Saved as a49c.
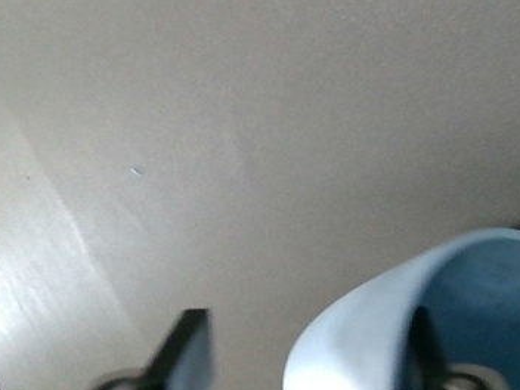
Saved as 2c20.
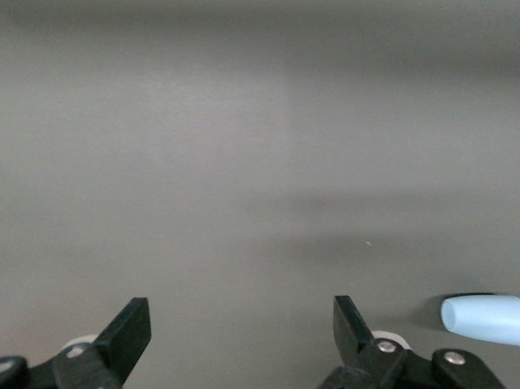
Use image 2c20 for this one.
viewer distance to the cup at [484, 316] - 49 centimeters.
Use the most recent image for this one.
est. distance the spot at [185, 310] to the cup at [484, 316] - 49 centimeters.
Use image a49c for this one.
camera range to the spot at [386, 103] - 19 centimeters.
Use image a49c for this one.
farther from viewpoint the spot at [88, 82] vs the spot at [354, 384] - The spot at [88, 82].
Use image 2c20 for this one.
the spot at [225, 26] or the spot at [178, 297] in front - The spot at [225, 26].
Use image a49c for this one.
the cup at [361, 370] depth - 16 centimeters.
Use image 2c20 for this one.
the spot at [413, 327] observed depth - 56 centimeters.
